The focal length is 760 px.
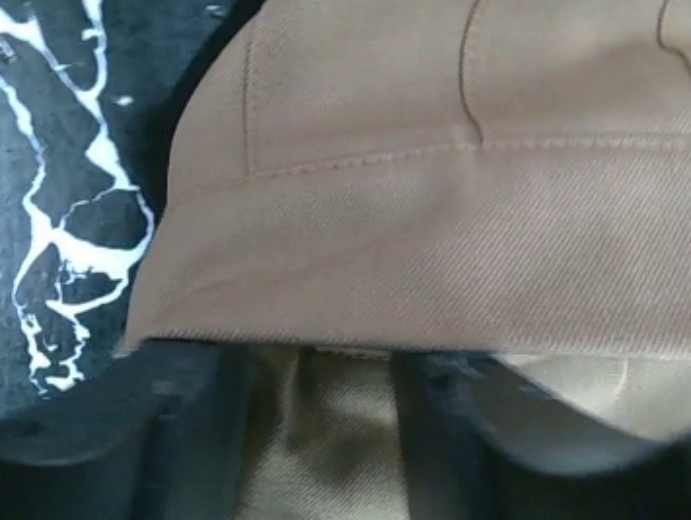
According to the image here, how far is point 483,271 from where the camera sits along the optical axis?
0.120 m

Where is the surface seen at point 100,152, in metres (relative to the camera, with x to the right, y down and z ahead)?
(-0.050, -0.022, 0.153)

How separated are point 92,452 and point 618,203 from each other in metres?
0.092

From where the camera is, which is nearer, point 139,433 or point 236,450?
point 139,433

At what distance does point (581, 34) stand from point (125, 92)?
3.61 inches

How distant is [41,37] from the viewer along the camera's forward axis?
5.68 inches

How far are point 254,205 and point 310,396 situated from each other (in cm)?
3.9

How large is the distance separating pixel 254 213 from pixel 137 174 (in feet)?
0.127

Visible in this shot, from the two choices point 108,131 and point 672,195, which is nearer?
point 672,195

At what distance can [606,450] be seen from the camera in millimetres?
72

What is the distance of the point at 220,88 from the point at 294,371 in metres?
0.055

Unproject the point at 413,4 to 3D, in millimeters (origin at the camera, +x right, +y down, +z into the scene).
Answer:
(13, -48, 139)

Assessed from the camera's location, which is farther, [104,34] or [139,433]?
[104,34]

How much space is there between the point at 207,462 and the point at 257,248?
36mm

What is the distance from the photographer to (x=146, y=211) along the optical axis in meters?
0.158

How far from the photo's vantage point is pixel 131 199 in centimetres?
15.7

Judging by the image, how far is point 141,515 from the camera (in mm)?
75

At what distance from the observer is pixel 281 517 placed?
14.3 centimetres

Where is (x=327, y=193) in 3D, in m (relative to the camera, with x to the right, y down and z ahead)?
(-0.003, -0.011, 0.128)

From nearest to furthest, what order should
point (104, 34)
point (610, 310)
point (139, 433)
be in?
1. point (139, 433)
2. point (610, 310)
3. point (104, 34)

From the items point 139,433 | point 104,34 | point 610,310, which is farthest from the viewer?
point 104,34

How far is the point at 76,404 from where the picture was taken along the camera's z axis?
8.6 centimetres

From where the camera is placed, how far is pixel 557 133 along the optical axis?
5.15 inches
